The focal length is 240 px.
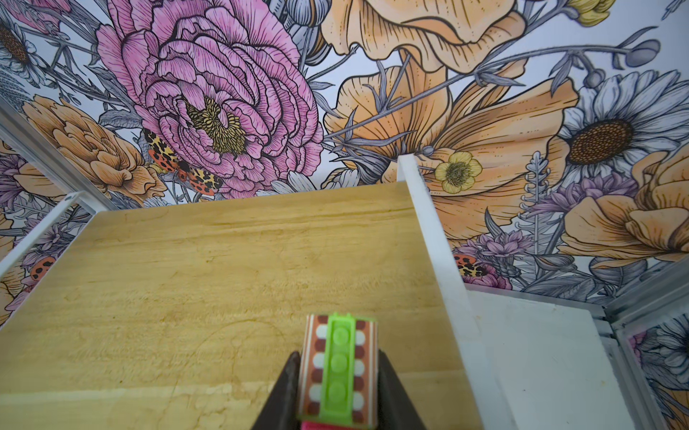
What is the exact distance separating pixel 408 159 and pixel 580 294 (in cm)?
51.7

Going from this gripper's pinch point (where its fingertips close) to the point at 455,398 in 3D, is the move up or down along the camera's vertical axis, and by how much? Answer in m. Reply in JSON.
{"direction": "down", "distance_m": 0.024}

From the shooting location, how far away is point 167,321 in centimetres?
15.2

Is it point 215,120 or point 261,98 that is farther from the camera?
point 215,120

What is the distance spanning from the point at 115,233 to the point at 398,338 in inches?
9.56

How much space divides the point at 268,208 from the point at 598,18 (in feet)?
1.053

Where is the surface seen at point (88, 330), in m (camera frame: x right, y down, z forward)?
(-0.159, 0.061, 0.154)

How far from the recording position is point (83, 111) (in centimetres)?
44.6

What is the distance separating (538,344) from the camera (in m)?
0.418

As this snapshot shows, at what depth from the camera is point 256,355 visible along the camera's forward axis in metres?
0.133

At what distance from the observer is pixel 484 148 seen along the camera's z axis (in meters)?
0.309

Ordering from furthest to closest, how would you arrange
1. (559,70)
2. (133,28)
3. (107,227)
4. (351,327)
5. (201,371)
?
1. (133,28)
2. (559,70)
3. (107,227)
4. (201,371)
5. (351,327)

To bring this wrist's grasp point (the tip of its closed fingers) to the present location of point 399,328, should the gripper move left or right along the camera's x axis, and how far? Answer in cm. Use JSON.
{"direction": "right", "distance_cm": 3.5}

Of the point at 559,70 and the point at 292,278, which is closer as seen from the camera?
the point at 292,278

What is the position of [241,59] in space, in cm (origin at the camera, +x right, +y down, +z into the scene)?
(-12.3, -20.1, 30.9)

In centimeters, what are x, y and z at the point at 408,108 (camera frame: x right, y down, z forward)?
(8.8, -13.7, 29.8)

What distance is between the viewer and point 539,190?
1.077 feet

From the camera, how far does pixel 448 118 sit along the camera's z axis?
0.294 meters

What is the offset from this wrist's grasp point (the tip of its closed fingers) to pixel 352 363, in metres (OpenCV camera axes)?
(0.006, -0.011, -0.020)

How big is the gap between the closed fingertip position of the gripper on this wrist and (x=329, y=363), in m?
0.022

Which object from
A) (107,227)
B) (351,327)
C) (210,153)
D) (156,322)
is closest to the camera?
(351,327)

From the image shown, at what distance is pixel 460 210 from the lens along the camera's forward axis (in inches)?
15.24

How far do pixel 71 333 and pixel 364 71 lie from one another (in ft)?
1.096

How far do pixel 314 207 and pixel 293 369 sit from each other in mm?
136

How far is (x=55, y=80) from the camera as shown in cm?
40.9

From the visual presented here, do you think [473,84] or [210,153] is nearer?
[473,84]

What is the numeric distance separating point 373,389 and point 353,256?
9.9 centimetres
